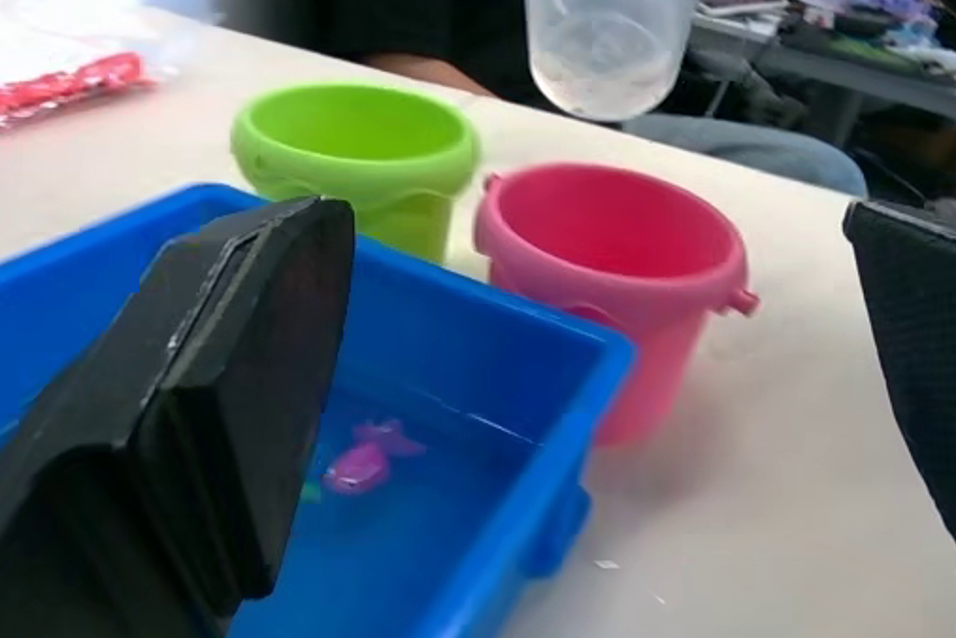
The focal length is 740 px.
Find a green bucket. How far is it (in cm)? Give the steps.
Location: (408, 163)
Edge pixels: (242, 111), (461, 190)
Apparent size = √((461 - 242)² + (190 - 111)²) = 233 px
Actual size ≈ 10.7 cm
Distance from the camera = focal length × actual size / apparent size = 740 × 10.7 / 233 = 34.0 cm
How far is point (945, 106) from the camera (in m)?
1.027
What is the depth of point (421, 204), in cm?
32.7
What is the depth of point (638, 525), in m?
0.283
